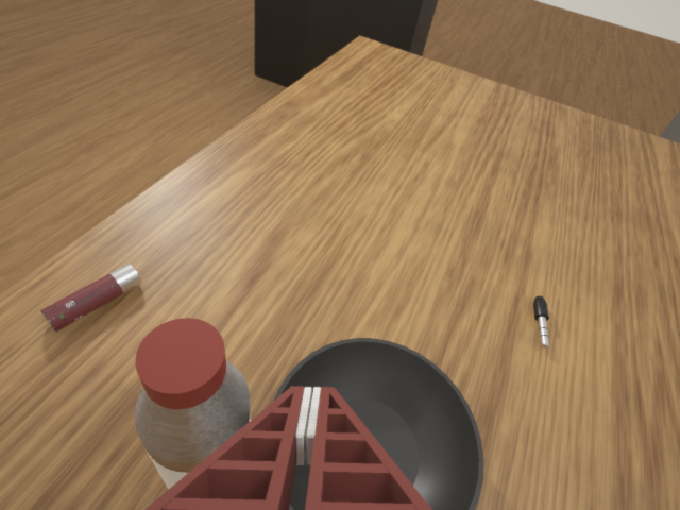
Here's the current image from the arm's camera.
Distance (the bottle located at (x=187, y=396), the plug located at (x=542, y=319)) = 31.5 cm
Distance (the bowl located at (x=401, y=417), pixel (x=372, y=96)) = 47.1 cm
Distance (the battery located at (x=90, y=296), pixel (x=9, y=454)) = 10.4 cm
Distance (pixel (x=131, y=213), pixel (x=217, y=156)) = 11.7 cm
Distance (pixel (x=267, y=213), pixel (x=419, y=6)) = 97.4 cm
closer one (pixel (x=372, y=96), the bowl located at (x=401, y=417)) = the bowl located at (x=401, y=417)
